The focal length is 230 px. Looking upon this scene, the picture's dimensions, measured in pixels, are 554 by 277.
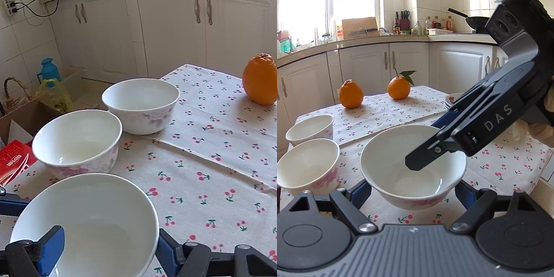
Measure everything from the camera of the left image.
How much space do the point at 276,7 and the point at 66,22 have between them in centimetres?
135.7

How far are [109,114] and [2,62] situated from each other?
5.102 ft

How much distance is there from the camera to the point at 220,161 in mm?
295

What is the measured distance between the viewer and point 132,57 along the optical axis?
4.601ft

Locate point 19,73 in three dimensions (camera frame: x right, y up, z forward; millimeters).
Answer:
(-857, 519, 1577)

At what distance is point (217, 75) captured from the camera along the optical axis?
1.668ft

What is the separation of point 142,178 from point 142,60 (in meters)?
1.20

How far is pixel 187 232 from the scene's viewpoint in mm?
219

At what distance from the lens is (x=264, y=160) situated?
0.960ft

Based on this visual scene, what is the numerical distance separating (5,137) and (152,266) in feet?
3.25

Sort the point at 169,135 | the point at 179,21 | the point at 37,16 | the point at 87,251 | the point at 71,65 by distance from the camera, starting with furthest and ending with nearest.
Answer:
1. the point at 71,65
2. the point at 37,16
3. the point at 179,21
4. the point at 169,135
5. the point at 87,251

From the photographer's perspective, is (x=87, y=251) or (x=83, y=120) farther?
(x=83, y=120)

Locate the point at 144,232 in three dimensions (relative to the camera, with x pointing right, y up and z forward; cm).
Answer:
(0.4, -5.9, 14.0)

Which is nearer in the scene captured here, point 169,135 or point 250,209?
point 250,209

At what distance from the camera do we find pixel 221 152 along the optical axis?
1.016 ft

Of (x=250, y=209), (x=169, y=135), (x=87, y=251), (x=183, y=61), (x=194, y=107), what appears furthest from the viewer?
(x=183, y=61)

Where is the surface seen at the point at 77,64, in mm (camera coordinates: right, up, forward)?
(-456, 588, 1764)

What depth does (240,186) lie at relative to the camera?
0.26 m

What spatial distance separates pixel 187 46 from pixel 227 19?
27.1cm

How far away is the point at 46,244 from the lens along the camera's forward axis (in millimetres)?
98

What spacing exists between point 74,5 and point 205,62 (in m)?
0.95

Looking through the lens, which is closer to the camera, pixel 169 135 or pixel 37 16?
pixel 169 135

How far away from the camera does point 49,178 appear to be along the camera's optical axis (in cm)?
29.5
